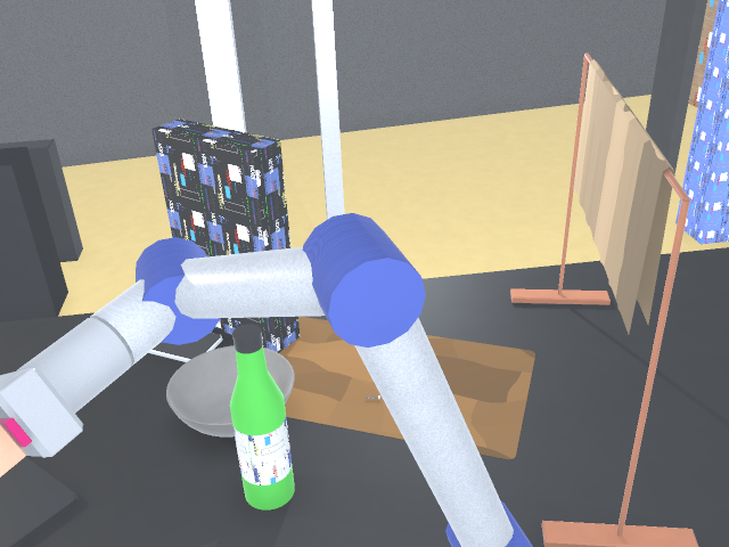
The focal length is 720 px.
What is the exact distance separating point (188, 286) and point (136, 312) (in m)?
0.044

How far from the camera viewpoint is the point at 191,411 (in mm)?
974

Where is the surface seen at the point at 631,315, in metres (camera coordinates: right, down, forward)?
(0.263, 0.041, 0.709)

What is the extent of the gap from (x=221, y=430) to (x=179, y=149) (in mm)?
406

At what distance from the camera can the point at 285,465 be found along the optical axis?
0.825 meters

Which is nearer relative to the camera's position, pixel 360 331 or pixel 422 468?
pixel 360 331

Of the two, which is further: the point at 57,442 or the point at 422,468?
the point at 422,468

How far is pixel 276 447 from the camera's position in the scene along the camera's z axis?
80.2cm

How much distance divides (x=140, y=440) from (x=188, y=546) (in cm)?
20.0

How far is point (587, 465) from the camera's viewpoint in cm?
88.3

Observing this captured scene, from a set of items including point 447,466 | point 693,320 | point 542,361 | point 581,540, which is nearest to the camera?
point 447,466

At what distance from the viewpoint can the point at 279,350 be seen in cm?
111.0

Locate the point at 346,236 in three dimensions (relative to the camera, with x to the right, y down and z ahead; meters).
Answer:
(-0.011, -0.023, 0.456)

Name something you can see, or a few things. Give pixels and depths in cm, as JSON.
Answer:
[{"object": "box", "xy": [227, 201], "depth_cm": 102.0}, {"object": "bottle", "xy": [260, 425], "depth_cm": 77.8}]

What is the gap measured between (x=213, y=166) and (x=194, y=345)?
0.959 ft

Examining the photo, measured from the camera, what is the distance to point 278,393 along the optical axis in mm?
790

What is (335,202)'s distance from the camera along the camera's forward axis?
238.6cm

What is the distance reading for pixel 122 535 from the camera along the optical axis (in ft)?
2.684
